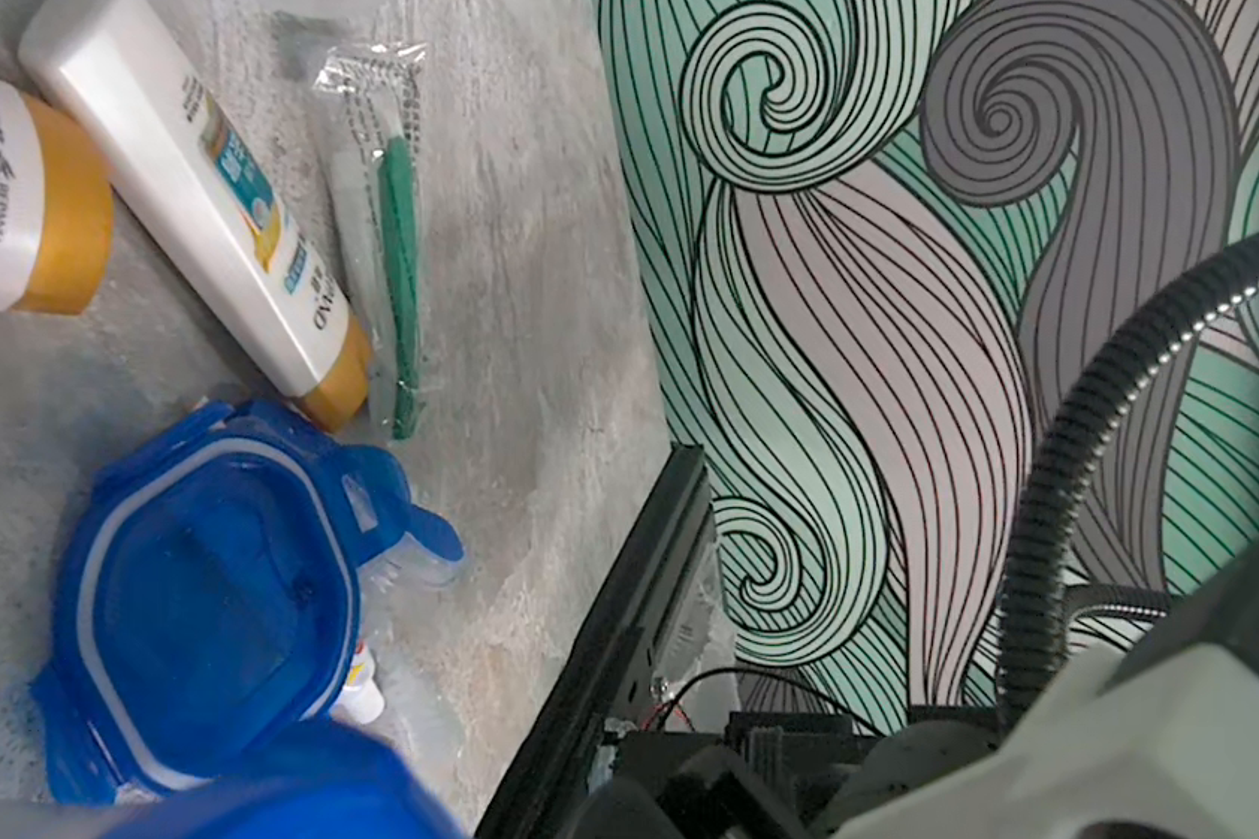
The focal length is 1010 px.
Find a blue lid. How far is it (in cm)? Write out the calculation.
Position in the image: (207, 603)
Edges: (46, 725), (388, 453)
Size in the image = sqrt((388 - 46)^2 + (725 - 453)^2) = 437 px
True size ≈ 11.2 cm
Depth = focal length * true size / size in the image = 1010 * 11.2 / 437 = 25.9 cm
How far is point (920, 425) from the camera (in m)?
0.714
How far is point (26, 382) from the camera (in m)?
0.204
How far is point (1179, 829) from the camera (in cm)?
11.2
